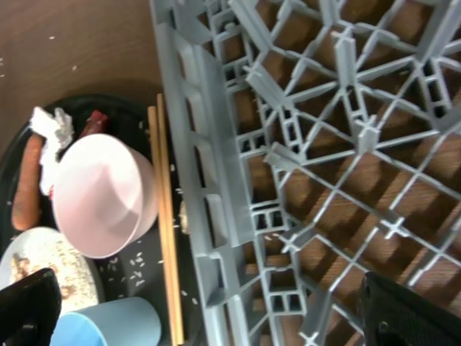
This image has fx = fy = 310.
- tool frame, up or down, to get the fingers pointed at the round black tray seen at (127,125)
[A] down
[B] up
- A
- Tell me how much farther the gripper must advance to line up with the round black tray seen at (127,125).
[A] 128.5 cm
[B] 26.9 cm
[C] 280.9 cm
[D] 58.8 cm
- B
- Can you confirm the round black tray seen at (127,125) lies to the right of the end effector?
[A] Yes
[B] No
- B
